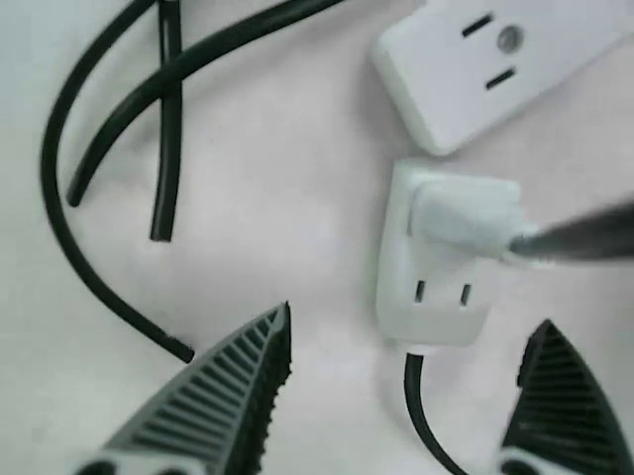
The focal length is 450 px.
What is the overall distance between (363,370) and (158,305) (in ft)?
0.23

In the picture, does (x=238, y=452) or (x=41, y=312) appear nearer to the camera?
(x=238, y=452)

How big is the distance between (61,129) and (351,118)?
0.255ft

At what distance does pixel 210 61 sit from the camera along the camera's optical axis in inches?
4.37

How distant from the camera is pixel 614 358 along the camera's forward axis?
5.91 inches

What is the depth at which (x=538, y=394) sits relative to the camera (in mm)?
89

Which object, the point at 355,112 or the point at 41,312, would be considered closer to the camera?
the point at 355,112

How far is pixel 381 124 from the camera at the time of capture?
0.12m

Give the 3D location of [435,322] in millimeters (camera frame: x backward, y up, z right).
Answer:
(-128, -24, 34)

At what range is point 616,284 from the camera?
13.9cm

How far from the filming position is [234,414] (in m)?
0.09

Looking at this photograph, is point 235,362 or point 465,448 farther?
point 465,448

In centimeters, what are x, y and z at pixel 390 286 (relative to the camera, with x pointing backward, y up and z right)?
(-12.6, -1.4, 2.1)

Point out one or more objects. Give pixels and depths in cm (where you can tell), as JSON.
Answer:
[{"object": "three-hole socket", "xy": [475, 69], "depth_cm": 9.8}, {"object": "seated plug", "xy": [461, 212]}, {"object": "white socket block", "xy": [431, 298], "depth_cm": 12.5}]

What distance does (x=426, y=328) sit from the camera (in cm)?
12.9

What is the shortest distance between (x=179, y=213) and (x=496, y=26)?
0.09 metres

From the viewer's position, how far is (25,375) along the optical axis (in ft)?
0.50
